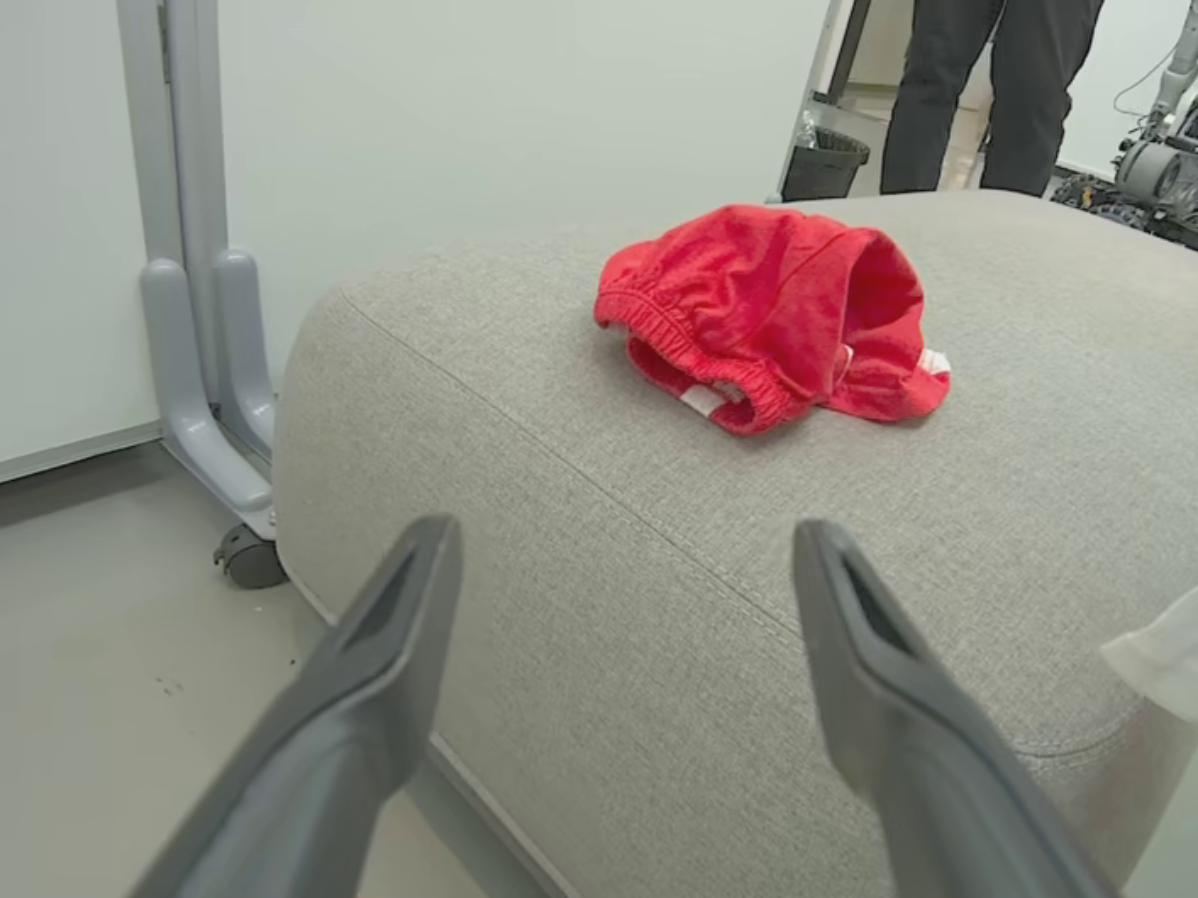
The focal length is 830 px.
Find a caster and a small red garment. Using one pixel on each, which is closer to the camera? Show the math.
Caster: at (251, 563), depth ≈ 73.8 cm
Small red garment: at (763, 300), depth ≈ 39.8 cm
Depths: 39.8 < 73.8
Closer: small red garment
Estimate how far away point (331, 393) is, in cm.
50.7
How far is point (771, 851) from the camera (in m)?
0.34
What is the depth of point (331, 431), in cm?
50.7
